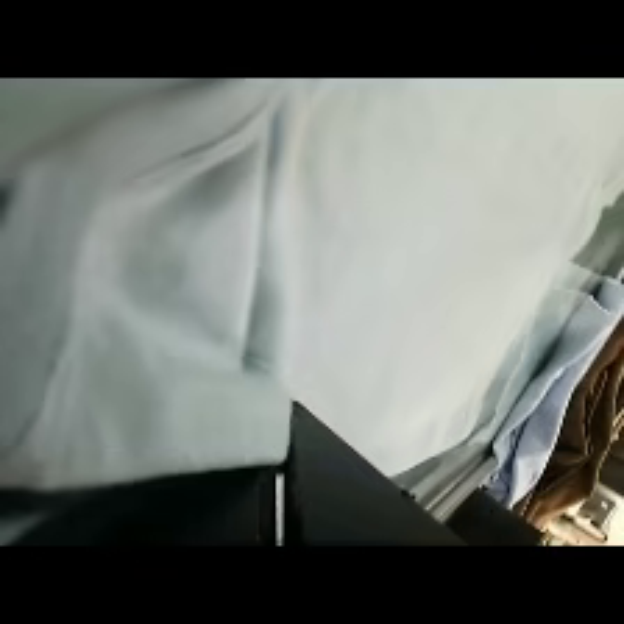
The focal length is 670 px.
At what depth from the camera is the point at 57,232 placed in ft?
0.371

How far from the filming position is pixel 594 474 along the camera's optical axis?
669 millimetres

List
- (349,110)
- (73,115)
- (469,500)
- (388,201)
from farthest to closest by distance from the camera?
1. (469,500)
2. (388,201)
3. (349,110)
4. (73,115)

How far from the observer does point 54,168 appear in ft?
0.350

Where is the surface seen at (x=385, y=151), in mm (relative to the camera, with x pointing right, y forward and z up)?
(27, 187, 48)

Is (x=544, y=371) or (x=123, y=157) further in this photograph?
(x=544, y=371)

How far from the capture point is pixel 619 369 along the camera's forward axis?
0.651 meters

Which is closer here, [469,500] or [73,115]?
[73,115]

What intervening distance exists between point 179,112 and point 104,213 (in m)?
0.023

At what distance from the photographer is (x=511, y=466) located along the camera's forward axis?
25.50 inches

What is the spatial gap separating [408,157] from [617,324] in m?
0.517

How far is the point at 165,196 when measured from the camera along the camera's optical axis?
12.9cm

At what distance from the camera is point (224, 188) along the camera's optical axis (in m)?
0.140

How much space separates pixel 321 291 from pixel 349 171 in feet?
0.128

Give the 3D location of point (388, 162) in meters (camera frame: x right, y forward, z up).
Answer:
(0.028, 0.191, 0.046)

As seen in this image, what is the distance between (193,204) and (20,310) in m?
0.040

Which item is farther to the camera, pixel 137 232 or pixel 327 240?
pixel 327 240

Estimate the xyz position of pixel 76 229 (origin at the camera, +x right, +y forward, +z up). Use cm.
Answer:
(-3.7, 11.6, 1.6)

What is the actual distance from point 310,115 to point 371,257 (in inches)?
2.81

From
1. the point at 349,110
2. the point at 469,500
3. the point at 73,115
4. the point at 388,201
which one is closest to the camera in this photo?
the point at 73,115

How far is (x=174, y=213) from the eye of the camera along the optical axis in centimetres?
13.2

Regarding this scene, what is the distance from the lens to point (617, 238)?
53.3 centimetres
